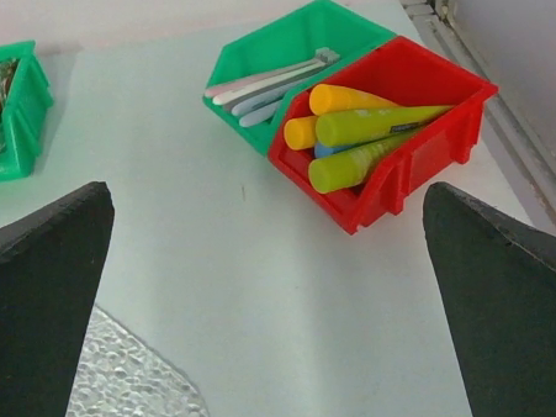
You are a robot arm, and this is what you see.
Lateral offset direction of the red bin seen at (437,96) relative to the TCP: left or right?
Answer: I'd say right.
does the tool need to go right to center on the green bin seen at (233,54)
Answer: no
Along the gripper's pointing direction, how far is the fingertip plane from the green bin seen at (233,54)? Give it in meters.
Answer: Around 0.346 m to go.
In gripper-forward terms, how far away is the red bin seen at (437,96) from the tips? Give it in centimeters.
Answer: Around 26.3 cm to go.
